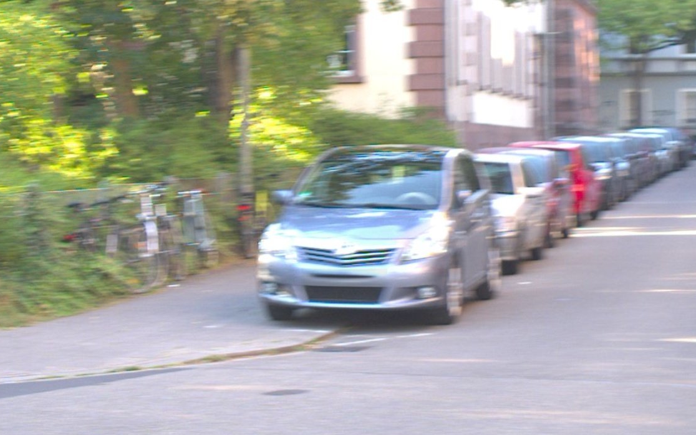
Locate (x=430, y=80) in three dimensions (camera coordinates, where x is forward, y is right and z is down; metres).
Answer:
(52.52, 2.02, -3.36)

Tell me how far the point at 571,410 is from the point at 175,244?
1052cm

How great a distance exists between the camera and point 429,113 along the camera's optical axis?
47671mm

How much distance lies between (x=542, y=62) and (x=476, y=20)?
22.7 meters

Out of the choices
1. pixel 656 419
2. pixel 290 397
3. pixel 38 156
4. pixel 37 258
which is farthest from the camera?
pixel 38 156

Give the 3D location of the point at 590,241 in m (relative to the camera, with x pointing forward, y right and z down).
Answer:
(34.05, 3.85, 0.38)

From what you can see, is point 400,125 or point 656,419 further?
point 400,125

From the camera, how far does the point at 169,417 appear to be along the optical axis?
13.1 meters

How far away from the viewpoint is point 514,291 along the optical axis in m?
23.2

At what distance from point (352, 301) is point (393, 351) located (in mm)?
1141

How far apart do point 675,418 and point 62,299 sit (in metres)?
8.48

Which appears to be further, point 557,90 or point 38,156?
point 557,90

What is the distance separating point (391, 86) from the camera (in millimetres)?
52784

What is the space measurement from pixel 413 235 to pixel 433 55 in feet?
110

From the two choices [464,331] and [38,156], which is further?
[38,156]

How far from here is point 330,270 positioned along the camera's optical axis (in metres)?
19.2

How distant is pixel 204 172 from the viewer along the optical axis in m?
26.1

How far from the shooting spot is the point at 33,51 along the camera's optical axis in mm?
23402

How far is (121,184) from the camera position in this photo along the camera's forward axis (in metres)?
24.7

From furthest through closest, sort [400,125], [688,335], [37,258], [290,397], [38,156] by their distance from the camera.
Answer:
[400,125]
[38,156]
[37,258]
[688,335]
[290,397]

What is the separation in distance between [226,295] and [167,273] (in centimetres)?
106

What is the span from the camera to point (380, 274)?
1910 cm

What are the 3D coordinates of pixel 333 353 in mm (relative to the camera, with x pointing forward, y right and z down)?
(18102, -125, 1145)
